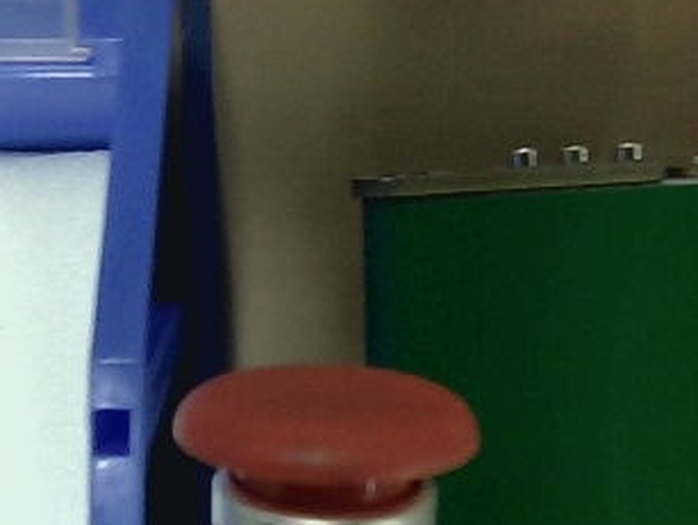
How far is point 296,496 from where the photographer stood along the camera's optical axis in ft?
0.413

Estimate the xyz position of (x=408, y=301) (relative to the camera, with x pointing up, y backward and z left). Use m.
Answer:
(-0.011, -0.294, -0.016)

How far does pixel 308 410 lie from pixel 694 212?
0.195m

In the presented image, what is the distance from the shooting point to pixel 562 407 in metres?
0.305

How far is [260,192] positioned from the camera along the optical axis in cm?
35.5

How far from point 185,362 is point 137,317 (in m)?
0.136

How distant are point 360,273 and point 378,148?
0.139 feet

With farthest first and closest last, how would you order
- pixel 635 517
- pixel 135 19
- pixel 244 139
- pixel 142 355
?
pixel 244 139 > pixel 635 517 > pixel 135 19 > pixel 142 355

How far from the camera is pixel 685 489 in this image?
312mm

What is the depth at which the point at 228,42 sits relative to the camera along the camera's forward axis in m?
0.347

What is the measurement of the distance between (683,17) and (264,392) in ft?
0.880

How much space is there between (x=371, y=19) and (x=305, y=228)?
0.235 feet

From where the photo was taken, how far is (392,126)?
0.356 meters

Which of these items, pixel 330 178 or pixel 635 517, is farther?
pixel 330 178

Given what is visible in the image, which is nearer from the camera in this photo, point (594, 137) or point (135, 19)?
point (135, 19)

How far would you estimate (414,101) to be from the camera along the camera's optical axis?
35.6 centimetres

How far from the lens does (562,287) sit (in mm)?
299

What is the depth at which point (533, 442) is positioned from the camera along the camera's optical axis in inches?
12.03

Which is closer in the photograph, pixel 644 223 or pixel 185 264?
pixel 644 223

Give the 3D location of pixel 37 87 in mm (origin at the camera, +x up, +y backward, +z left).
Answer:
(48, -284, 85)

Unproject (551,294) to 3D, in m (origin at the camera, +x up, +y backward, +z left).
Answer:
(-0.009, -0.299, -0.056)

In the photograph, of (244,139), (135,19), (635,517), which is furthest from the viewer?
(244,139)

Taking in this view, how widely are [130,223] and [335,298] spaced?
0.132 metres
